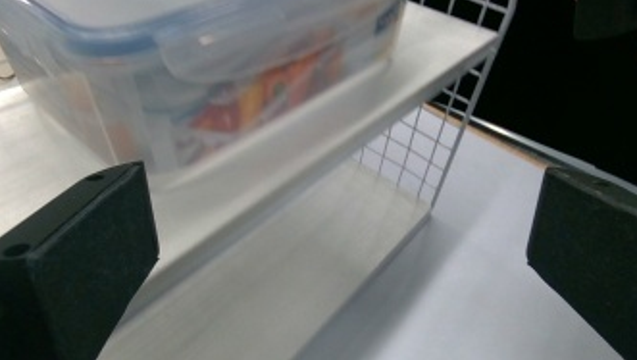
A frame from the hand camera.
What depth does the camera see the point at (251, 322) at? No need to be exact. Answer in a sentence.
=> I'd say 32 centimeters.
What is the true 3D distance from the point at (335, 255) to the point at (166, 289)? No need to be exact. Tell me briefly.
=> Roughly 24 centimeters in a straight line.
In the actual world, the point at (178, 99) is how far from the point at (99, 285)? No need to be exact. Tell me briefly.
=> Close to 9 centimeters.
From the camera, how far is the point at (178, 99)? No need to be exact. Tell me briefly.
=> Depth: 14 centimeters.
Looking from the camera, how much further away is the point at (179, 193) than the point at (99, 285)? No need to be exact. Tell me briefly.
=> Something like 9 centimeters.
Which is at a greater distance from the camera, the point at (582, 218) or the point at (166, 289)? Answer in a sentence.
=> The point at (166, 289) sits farther back.
